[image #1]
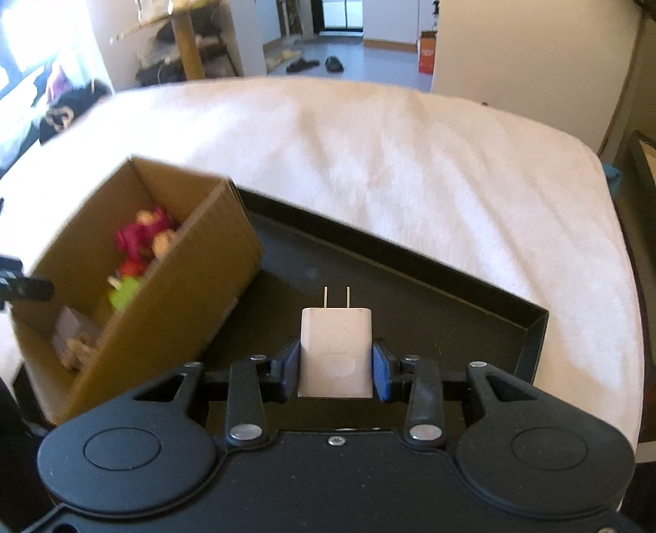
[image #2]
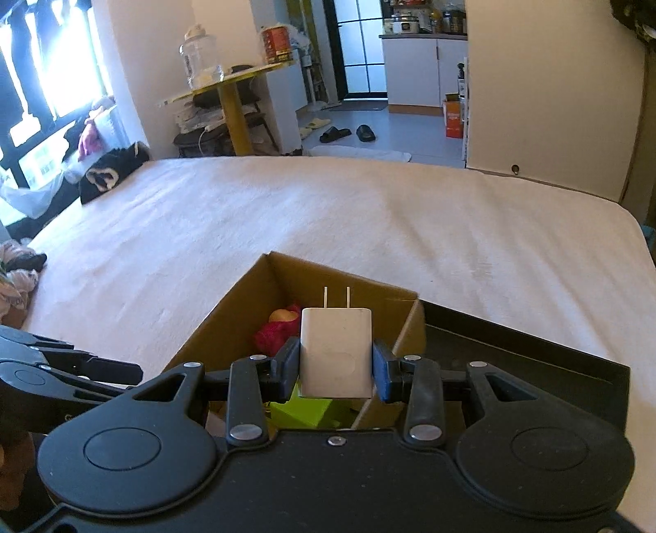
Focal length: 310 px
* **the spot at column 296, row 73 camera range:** 242.1 centimeters
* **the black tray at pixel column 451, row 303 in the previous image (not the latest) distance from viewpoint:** 24.8 centimeters
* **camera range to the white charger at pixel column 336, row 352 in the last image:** 12.8 centimeters
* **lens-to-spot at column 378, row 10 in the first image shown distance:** 174.7 centimeters
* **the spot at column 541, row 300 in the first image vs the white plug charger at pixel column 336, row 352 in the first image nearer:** the white plug charger at pixel column 336, row 352 in the first image
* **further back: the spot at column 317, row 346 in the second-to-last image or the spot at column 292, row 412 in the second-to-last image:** the spot at column 292, row 412 in the second-to-last image
